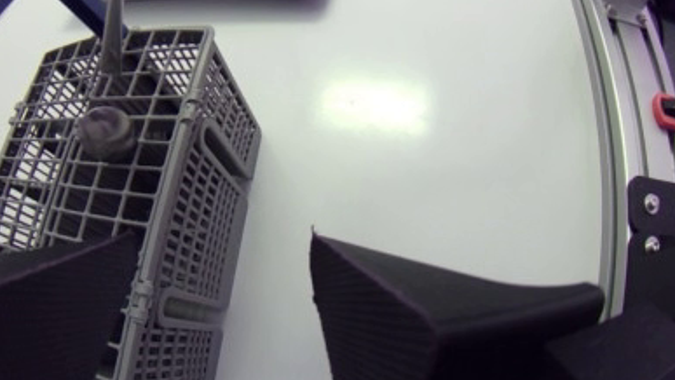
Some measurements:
(1) What distance is the spot at pixel <300, 251> from the camera at?
Solution: 279 millimetres
(2) Could you work out the distance between the spot at pixel <388, 175> and the spot at pixel <269, 333>?
Solution: 141 millimetres
(3) Answer this for the image: the spot at pixel <136, 79> closer to the camera than the spot at pixel <388, 175>?
Solution: yes
(4) Which is closer to where the photo was taken from, the spot at pixel <335, 115> or the spot at pixel <0, 112>?
Solution: the spot at pixel <335, 115>
